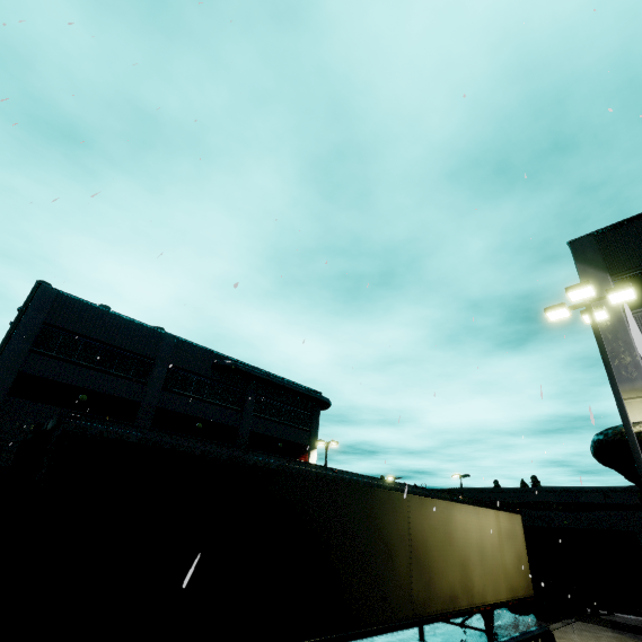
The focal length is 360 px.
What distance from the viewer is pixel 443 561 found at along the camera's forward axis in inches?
356

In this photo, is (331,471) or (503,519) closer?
(331,471)

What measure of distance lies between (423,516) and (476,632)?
7.68m

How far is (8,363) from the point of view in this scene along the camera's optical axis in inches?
814

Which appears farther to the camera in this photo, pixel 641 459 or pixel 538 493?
pixel 538 493

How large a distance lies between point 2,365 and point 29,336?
2057 millimetres

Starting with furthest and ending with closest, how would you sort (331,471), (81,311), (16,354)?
(81,311), (16,354), (331,471)

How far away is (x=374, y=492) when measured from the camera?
26.2 feet

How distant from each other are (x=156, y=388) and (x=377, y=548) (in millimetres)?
22540

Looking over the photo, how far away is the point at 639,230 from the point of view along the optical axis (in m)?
14.8

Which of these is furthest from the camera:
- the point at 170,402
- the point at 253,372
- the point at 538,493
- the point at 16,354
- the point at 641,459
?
the point at 538,493

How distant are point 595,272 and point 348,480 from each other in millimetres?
14511

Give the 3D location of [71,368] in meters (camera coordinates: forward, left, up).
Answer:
(22.91, 15.69, -3.06)

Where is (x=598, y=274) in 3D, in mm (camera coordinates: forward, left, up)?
(15066, -11688, 1898)

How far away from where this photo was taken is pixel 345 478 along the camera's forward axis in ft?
24.6

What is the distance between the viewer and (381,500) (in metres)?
8.11

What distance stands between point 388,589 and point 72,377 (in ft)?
75.5

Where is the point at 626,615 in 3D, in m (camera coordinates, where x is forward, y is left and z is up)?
(17.59, -15.49, -14.98)

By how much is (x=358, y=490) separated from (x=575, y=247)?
604 inches

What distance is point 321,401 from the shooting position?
117ft

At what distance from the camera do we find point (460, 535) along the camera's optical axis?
997 cm

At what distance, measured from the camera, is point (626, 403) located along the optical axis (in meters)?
12.7

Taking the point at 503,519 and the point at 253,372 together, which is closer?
the point at 503,519
